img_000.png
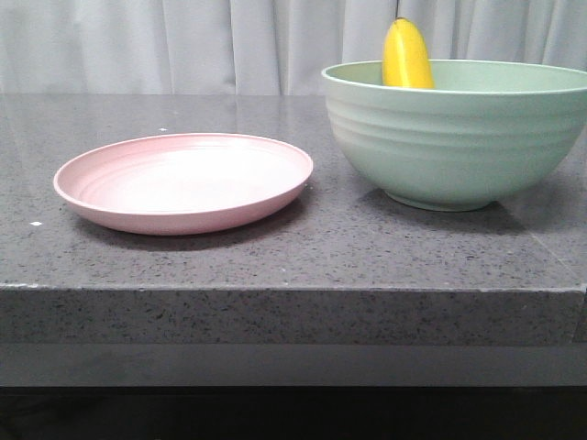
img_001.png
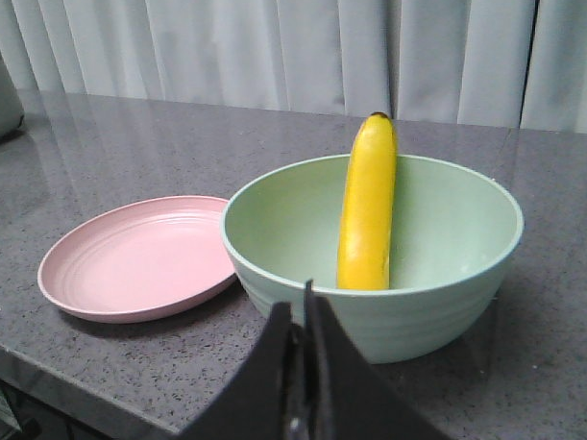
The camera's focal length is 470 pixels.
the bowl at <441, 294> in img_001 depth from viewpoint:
245 millimeters
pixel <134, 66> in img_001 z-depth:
1042 millimeters
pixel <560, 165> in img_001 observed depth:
591 millimeters
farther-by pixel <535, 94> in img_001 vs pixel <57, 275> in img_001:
260 millimeters
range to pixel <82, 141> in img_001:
827 millimeters
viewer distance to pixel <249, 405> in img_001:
73 millimeters
